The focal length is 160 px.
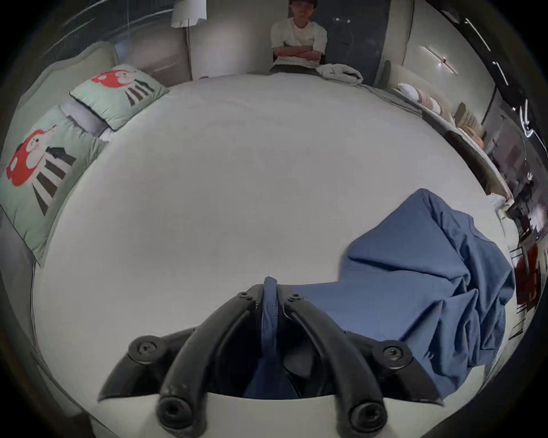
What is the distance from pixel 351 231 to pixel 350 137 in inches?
8.12

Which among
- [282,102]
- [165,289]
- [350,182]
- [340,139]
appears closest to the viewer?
[165,289]

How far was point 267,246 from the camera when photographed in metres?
0.146

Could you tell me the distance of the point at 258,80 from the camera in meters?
0.522

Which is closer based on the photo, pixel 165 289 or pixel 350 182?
pixel 165 289

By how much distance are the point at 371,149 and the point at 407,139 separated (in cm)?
20.5

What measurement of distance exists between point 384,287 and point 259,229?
0.455 ft

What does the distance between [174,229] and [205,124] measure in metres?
0.242

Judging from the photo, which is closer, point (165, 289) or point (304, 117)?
point (165, 289)

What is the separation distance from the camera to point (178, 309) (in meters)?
0.112

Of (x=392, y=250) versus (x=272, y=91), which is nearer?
(x=392, y=250)

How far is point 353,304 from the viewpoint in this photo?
12.0 centimetres

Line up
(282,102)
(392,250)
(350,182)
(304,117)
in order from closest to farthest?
(392,250) < (350,182) < (304,117) < (282,102)

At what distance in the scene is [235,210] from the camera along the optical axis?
6.56 inches

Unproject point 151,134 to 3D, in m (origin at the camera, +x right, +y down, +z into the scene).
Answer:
(-0.294, -0.201, 0.279)

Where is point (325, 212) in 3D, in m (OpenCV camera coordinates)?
(0.054, -0.007, 0.167)

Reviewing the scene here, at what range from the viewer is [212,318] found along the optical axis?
6.6 cm

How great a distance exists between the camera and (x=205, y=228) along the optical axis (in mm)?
155

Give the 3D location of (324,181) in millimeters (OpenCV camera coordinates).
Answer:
(61, -46, 191)

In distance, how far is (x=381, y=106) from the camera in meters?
0.454

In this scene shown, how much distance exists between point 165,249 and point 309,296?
5.75 inches

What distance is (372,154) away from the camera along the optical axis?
0.235 metres

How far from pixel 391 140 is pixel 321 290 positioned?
1.190 feet
